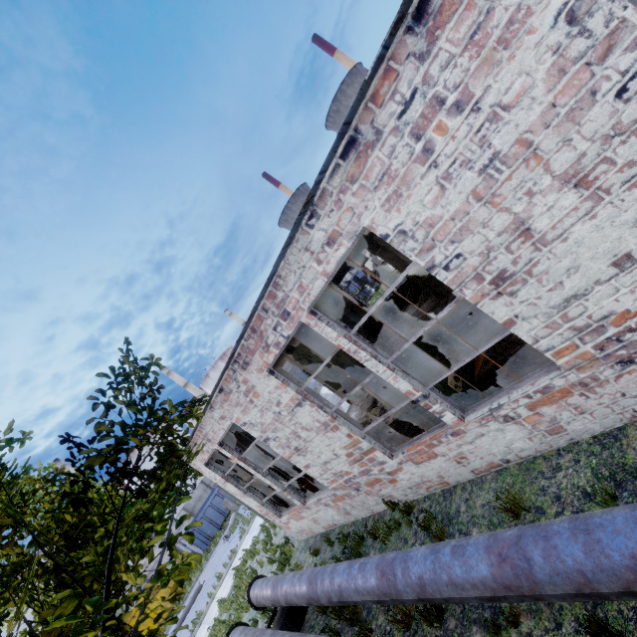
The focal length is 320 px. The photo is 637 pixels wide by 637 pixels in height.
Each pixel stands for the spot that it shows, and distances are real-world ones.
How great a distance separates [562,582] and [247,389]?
18.9ft

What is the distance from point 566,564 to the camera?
2646mm

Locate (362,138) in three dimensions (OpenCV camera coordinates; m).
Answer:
(0.48, -1.96, 3.47)

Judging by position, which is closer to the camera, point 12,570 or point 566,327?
point 566,327

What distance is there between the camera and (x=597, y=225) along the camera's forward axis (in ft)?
10.2

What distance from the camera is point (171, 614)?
364 centimetres

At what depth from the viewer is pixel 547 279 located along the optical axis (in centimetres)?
355

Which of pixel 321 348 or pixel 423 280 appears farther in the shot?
pixel 321 348

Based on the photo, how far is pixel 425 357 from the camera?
6129 mm

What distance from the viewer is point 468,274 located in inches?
152

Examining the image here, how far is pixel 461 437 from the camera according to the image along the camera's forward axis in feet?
17.8

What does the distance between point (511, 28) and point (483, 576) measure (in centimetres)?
504

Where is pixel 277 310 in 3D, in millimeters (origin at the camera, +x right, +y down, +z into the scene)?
(-698, -143, 5383)

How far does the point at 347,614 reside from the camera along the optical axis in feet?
20.3

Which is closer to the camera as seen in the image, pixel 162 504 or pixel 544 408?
pixel 544 408

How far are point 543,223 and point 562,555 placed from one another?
10.00ft

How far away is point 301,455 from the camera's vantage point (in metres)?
7.80

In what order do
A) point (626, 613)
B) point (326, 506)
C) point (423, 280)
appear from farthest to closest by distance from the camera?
point (423, 280), point (326, 506), point (626, 613)

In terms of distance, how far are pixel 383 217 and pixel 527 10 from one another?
2.00 meters

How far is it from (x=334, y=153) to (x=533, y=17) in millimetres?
1940

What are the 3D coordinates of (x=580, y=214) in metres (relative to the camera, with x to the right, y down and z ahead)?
(2.57, -1.02, 3.12)

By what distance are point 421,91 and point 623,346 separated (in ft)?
11.8

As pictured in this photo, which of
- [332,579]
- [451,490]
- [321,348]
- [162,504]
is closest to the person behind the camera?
[162,504]
